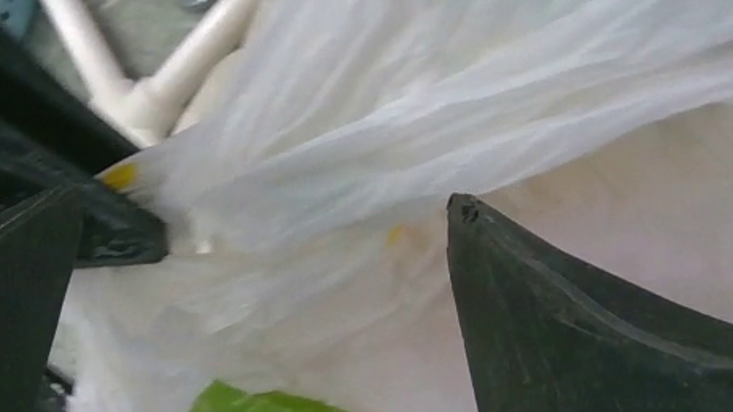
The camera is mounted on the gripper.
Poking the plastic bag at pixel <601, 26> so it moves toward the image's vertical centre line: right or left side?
Right.
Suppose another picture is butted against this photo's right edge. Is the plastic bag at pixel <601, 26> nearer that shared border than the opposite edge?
Yes.
